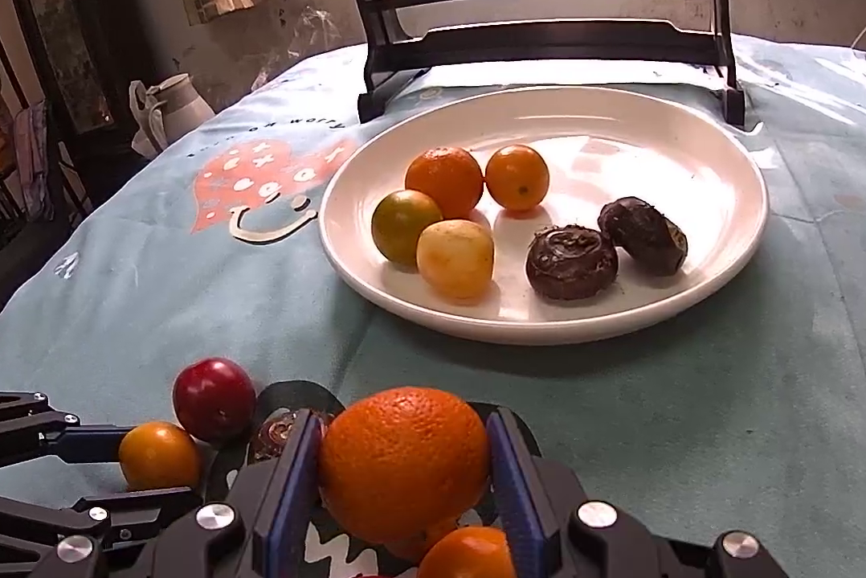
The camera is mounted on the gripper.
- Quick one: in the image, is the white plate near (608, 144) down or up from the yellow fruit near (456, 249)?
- up
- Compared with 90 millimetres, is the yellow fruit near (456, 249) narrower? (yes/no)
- yes
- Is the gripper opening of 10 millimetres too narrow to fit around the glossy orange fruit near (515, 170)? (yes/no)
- yes
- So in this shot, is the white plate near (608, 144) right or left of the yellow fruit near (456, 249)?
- right
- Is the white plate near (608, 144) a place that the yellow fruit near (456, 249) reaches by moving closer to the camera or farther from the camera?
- farther
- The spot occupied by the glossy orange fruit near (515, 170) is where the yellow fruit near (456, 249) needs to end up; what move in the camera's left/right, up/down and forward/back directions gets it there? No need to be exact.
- right: 38 millimetres / up: 49 millimetres / forward: 46 millimetres
